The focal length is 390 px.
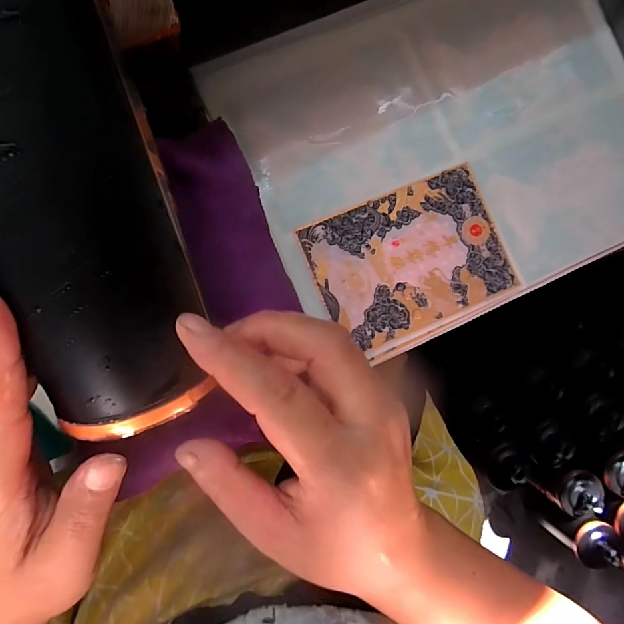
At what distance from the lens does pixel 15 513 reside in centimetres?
16.0

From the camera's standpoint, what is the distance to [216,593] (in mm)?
260

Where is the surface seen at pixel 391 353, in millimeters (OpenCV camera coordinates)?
(55, 29, 269)

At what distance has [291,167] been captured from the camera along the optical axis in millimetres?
266

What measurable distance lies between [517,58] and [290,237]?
0.700 feet

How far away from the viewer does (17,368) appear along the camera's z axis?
5.66 inches

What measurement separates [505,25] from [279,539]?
0.356 m

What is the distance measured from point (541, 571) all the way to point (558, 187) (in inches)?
35.78

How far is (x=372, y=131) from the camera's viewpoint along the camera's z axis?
0.275 metres

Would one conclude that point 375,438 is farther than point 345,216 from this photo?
No

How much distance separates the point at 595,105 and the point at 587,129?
20 mm

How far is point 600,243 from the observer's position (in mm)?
280

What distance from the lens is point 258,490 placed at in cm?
16.8

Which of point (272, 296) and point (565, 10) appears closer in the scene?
point (272, 296)

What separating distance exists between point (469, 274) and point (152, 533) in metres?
0.320

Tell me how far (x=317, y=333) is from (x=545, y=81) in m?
0.279

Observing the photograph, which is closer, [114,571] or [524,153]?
[524,153]

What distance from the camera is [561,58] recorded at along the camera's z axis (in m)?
0.287

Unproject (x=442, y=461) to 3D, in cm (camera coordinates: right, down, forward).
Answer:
(12.2, 14.0, 36.3)

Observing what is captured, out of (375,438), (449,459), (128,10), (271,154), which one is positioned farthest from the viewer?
(449,459)

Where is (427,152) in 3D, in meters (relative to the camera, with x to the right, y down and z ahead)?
(0.083, -0.114, 0.277)

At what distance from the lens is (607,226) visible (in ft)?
0.931

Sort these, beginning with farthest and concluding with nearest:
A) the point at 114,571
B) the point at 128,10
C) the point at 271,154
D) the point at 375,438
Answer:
the point at 114,571 → the point at 271,154 → the point at 128,10 → the point at 375,438
